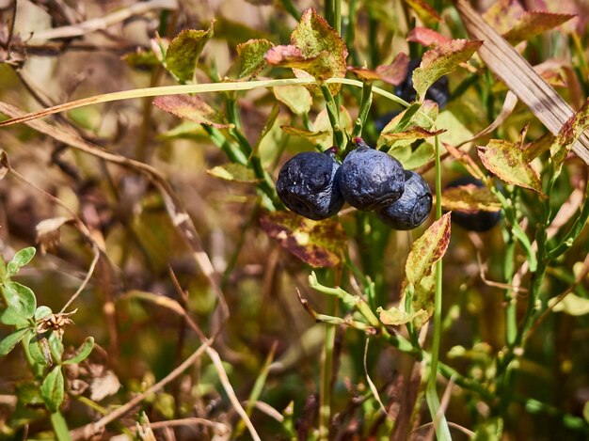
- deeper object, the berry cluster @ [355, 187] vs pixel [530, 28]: Pixel [530, 28].
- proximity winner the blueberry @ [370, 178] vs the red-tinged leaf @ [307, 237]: The blueberry.
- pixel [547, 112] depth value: 142 mm.
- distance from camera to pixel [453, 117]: 152 mm.
